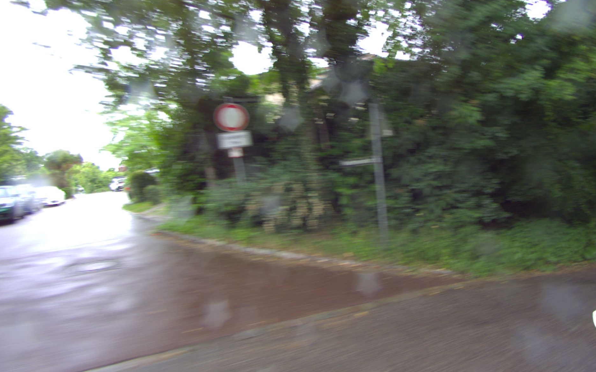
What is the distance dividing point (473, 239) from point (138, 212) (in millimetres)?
11136

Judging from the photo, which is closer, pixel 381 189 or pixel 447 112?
pixel 447 112

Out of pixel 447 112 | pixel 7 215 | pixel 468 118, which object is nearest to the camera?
pixel 468 118

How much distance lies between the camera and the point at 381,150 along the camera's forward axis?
682 cm

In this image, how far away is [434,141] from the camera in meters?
6.63

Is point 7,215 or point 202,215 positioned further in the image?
point 7,215

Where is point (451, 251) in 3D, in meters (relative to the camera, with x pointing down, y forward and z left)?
(1.17, 5.84, -2.87)

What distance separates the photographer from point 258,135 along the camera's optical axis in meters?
7.74

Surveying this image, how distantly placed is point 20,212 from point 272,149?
1444 centimetres

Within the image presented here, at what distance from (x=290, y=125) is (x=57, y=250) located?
5.30 meters

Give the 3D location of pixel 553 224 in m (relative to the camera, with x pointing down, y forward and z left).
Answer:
(0.92, 7.67, -6.31)

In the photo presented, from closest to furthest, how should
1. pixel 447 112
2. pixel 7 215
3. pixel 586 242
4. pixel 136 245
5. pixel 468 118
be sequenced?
pixel 468 118 < pixel 447 112 < pixel 136 245 < pixel 586 242 < pixel 7 215

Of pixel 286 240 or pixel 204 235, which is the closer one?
pixel 286 240

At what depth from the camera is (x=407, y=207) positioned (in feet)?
23.3

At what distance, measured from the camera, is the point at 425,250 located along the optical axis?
19.0 feet

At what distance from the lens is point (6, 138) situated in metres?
33.7

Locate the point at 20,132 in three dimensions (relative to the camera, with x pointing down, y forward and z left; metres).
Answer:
(-5.57, 34.93, 30.27)

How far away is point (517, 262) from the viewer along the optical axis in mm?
6031

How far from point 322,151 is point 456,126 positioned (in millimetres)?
2911

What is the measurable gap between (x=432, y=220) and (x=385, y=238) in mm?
1343

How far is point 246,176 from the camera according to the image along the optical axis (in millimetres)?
7215

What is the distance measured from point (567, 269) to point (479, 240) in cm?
187

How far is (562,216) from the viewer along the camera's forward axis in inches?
370
